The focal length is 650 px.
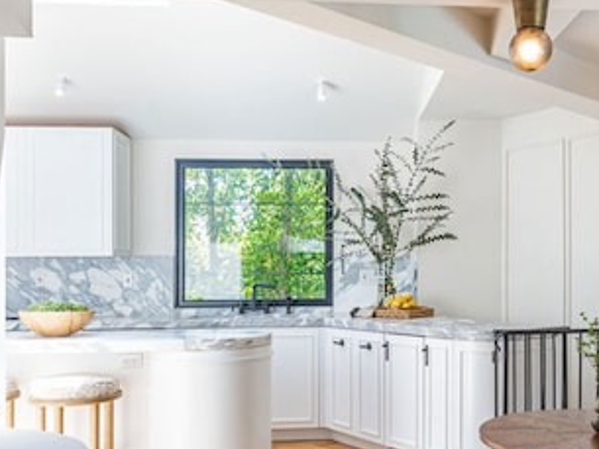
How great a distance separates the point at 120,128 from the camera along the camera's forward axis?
5.22 metres

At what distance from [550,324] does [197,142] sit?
3.03 metres

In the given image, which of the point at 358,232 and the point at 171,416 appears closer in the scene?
the point at 171,416

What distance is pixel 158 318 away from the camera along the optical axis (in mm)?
5138

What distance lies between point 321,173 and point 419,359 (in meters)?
1.92

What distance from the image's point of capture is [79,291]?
206 inches

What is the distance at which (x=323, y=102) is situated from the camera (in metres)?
4.84

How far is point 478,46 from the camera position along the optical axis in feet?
10.1

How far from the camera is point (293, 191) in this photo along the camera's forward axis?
526cm

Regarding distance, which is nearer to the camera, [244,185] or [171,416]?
[171,416]

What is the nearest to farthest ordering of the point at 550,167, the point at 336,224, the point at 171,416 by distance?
the point at 171,416 < the point at 550,167 < the point at 336,224

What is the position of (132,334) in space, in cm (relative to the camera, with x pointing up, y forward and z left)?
(-62, 374, 90)

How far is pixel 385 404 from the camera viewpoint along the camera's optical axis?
4.12 meters

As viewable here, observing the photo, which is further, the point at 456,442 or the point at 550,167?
the point at 550,167

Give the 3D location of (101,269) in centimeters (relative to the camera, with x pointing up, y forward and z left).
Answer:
(-36, 524, 147)

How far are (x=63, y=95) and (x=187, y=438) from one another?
259 centimetres

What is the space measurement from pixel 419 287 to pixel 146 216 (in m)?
2.17

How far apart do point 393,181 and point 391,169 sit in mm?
123

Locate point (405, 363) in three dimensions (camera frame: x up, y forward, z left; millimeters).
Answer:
(-880, 3981, -669)

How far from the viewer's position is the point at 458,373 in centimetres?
359

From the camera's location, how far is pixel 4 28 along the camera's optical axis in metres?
2.18

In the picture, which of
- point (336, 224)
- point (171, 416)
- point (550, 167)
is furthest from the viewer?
point (336, 224)

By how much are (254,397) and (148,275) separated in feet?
6.78
